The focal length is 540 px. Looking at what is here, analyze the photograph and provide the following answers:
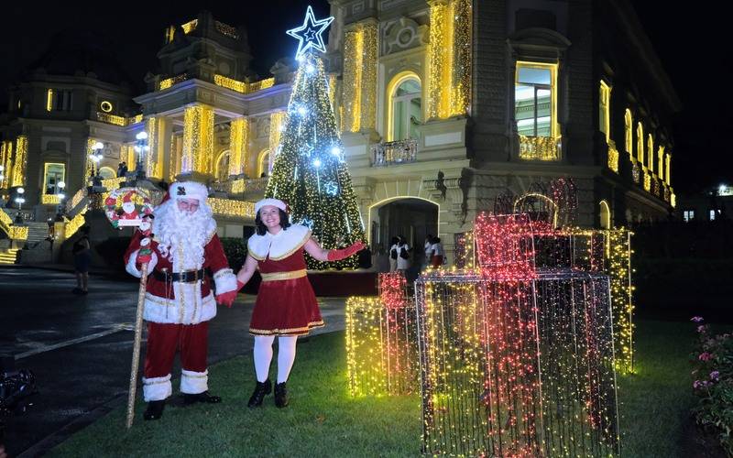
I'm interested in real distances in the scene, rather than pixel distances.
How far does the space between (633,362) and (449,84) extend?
11333 millimetres

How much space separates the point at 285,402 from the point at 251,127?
27.6 m

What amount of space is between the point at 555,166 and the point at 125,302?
12387 millimetres

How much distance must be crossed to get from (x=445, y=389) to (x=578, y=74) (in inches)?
587

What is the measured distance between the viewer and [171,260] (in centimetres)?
496

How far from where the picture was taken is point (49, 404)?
5324 mm

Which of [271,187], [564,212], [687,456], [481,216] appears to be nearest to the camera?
[687,456]

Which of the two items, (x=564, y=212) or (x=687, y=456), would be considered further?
(x=564, y=212)

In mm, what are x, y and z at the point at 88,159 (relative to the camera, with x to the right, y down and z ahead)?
(-20290, -5047, 39469)

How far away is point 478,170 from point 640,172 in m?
10.6

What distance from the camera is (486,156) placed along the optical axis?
52.7 feet

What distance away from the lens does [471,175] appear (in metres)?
16.0

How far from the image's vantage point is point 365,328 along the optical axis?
6.16 m

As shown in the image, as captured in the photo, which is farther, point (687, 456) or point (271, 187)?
point (271, 187)

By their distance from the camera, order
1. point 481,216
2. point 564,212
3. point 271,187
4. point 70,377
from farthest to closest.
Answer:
1. point 271,187
2. point 564,212
3. point 70,377
4. point 481,216

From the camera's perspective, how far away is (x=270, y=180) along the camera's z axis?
48.8ft

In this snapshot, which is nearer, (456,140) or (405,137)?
(456,140)

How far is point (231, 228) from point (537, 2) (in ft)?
53.8

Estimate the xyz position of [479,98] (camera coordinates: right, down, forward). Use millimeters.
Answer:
(3380, -3900, 16156)

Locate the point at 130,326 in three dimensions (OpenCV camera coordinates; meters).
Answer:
(-4.28, 1.77, 9.80)

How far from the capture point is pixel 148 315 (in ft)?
15.9

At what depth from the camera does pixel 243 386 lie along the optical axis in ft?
19.2

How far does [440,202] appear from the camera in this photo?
16.3 meters
